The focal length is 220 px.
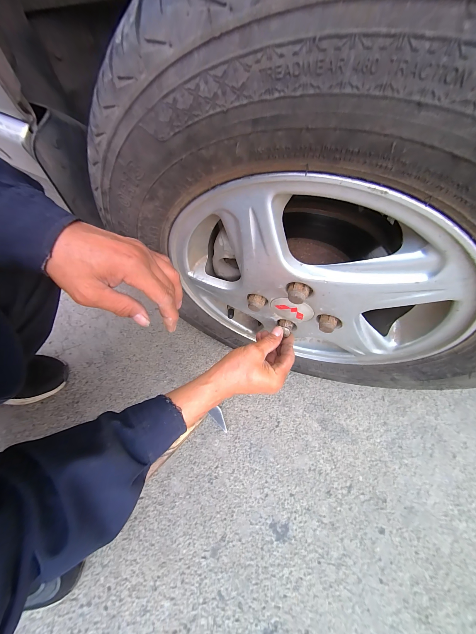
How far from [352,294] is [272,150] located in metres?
0.156

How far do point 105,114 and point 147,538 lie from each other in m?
0.584

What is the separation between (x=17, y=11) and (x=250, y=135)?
0.323 meters

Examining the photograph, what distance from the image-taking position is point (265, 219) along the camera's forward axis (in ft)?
0.624

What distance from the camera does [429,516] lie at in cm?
40.6

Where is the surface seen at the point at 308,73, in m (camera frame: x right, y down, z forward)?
(0.030, -0.105, 0.094)

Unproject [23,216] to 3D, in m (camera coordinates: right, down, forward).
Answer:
(-0.181, -0.085, 0.185)

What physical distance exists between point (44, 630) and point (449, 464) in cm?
74.3

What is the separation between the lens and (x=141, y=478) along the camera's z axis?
23.3cm

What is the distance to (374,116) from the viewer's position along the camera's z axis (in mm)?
98

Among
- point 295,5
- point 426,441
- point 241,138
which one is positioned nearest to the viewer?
point 295,5

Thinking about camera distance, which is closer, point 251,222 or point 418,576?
point 251,222

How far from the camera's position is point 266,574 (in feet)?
1.221

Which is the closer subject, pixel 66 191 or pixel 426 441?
pixel 66 191

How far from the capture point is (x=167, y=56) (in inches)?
4.29

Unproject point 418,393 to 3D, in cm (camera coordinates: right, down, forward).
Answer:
(40.6, 17.3, 49.2)

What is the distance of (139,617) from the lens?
1.126 feet

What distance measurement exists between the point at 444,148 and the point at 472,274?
0.116 metres

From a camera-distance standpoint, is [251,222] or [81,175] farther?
[81,175]

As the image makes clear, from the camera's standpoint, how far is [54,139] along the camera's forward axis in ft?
0.795

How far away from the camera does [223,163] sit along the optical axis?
14.8cm

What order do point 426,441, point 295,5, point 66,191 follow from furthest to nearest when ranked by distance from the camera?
1. point 426,441
2. point 66,191
3. point 295,5

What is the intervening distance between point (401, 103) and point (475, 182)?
0.056 meters
